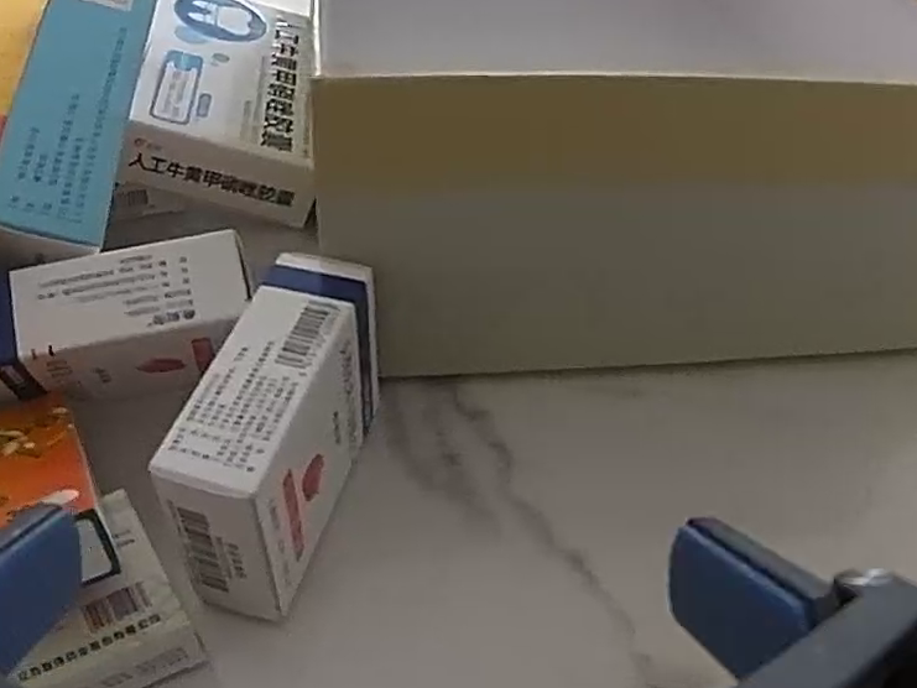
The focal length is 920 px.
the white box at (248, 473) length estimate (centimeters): 10.1
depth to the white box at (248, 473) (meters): 0.212
